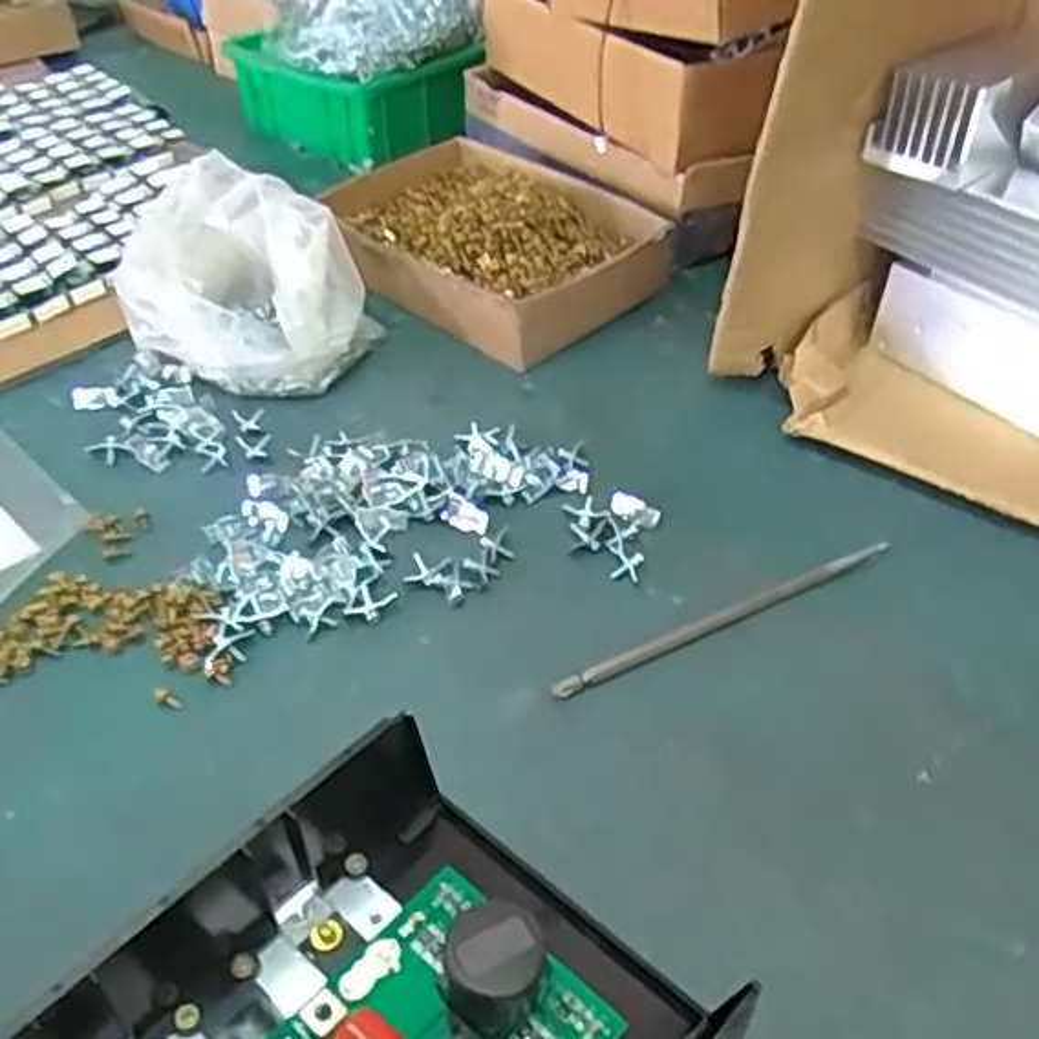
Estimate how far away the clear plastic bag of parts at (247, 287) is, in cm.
65.9
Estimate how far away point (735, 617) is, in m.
0.483
